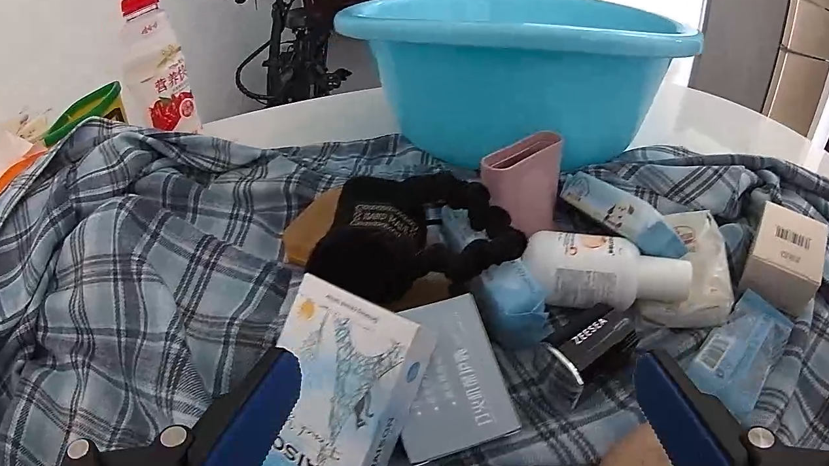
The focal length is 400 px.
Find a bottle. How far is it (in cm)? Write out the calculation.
Location: (583, 271)
Opposite edges: (604, 303), (610, 237)
Apparent size = √((610 - 604)² + (303 - 237)²) = 66 px
Real size ≈ 3.3 cm
Distance from the camera = focal length · real size / apparent size = 400 · 3.3 / 66 = 20.0 cm
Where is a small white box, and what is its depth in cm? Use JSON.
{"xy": [786, 260], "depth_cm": 18.3}
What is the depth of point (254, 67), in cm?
181.4
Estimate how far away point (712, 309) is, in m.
0.186
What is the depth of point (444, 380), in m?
0.154
